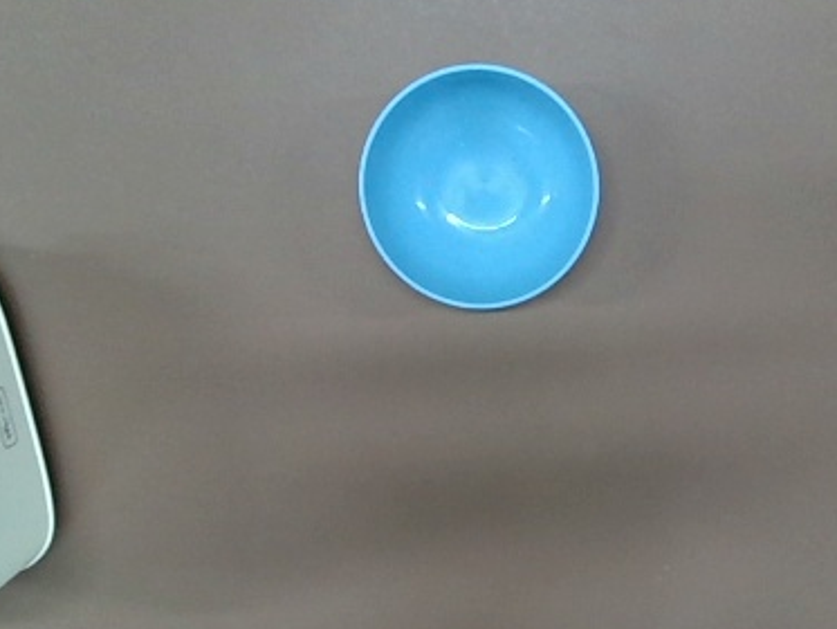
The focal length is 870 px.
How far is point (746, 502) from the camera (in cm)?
59.5
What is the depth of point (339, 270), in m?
0.553
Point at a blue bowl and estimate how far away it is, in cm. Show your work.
Location: (479, 185)
Endpoints: (424, 75), (535, 298)
Size in pixels = √((535 - 424)² + (298 - 75)²) = 249 px
Real size ≈ 14.0 cm
Depth = focal length · real size / size in pixels = 870 · 14.0 / 249 = 48.9 cm
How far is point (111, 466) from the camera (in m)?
0.588
